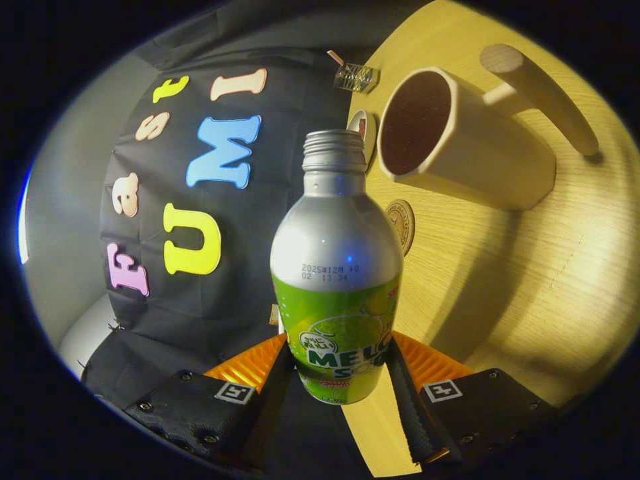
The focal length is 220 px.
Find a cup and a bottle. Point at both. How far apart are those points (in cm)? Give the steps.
Cup: pixel (459, 151), depth ≈ 9.0 cm
Bottle: pixel (335, 261), depth ≈ 8.1 cm
Difference across the image ≈ 9.0 cm
Depth difference = 9.0 - 8.1 = 0.9 cm
Distance = √(difference across the image² + depth difference²) = √(9.0² + 0.9²) = 9.0 cm
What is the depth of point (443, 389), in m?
0.064
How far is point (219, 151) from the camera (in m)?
0.663
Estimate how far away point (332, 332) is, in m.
0.091
